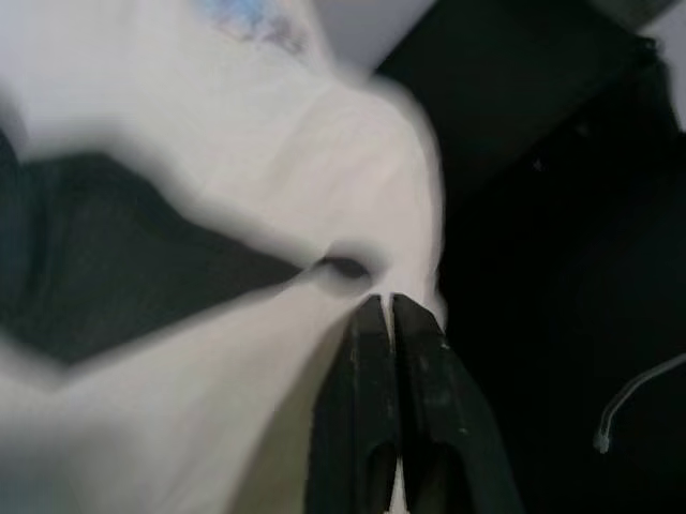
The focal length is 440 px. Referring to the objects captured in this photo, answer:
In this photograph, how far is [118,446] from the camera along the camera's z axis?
81mm

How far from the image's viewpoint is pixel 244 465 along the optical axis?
0.088 m

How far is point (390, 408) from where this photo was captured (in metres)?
0.071

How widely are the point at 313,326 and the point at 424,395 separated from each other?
42mm

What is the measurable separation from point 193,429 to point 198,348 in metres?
0.017

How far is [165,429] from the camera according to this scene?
85 mm

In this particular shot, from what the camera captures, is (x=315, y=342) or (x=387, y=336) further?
(x=315, y=342)

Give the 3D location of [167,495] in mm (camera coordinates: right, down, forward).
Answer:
(-33, 46, 82)

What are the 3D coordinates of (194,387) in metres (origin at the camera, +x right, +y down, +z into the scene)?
(-0.031, 0.028, 0.091)

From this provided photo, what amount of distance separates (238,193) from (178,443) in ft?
0.219

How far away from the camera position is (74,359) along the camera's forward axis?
8.6 cm

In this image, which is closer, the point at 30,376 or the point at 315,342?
the point at 30,376

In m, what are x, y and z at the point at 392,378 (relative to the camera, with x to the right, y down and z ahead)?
(0.009, 0.023, 0.077)

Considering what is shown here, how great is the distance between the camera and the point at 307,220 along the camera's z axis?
0.424 feet

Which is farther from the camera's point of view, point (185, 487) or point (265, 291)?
point (265, 291)

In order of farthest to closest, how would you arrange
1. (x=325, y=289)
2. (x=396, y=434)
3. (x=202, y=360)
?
(x=325, y=289) → (x=202, y=360) → (x=396, y=434)

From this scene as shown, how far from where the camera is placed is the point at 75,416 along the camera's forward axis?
0.264 ft

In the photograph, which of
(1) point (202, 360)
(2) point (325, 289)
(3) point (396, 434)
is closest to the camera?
(3) point (396, 434)

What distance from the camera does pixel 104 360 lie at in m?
0.087

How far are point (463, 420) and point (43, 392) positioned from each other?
0.252ft

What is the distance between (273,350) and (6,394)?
0.051 metres

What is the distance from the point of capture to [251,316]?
0.104 meters
